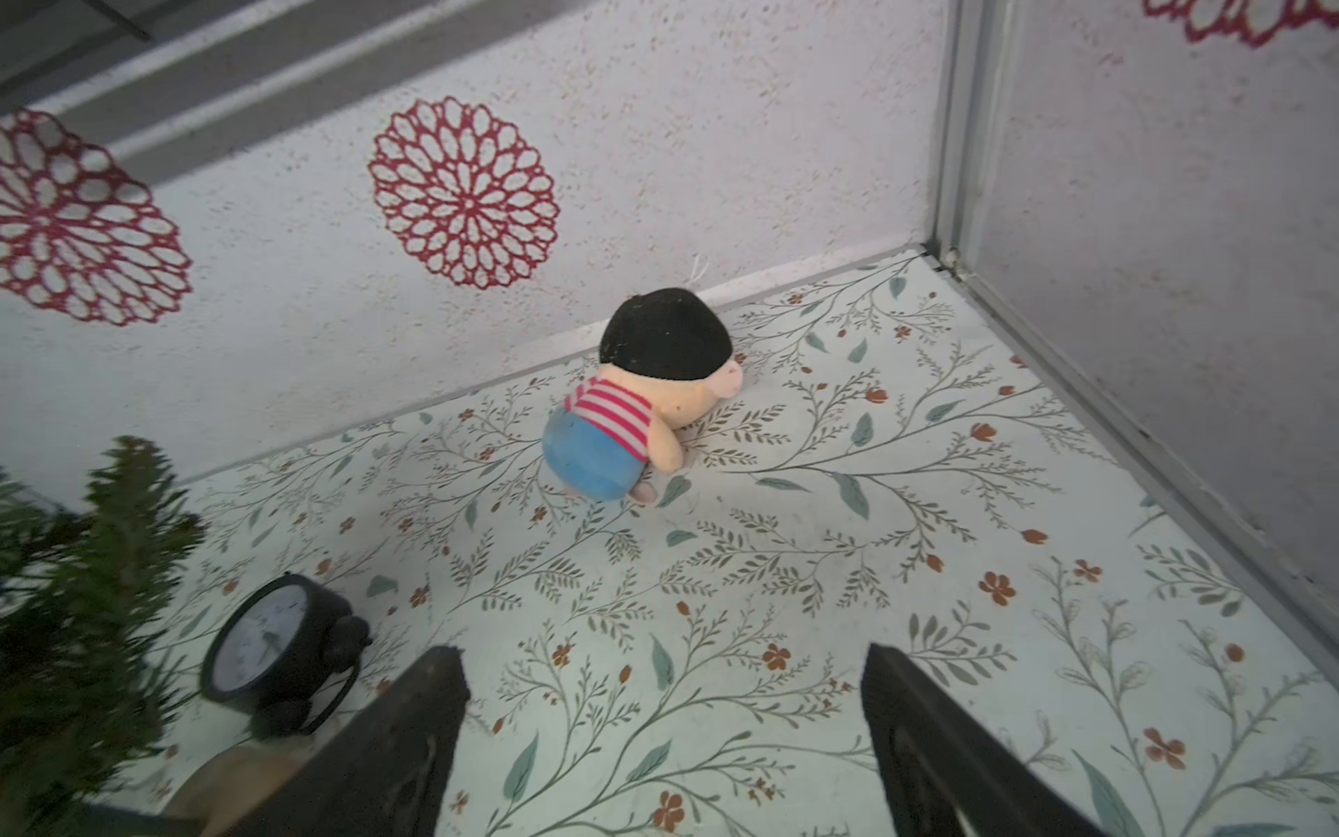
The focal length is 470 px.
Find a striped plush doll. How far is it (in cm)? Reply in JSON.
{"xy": [667, 370], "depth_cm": 34.6}
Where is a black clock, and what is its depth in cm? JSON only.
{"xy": [295, 637], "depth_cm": 33.6}
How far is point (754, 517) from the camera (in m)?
0.331
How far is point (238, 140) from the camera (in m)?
0.403
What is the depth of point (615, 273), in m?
0.520
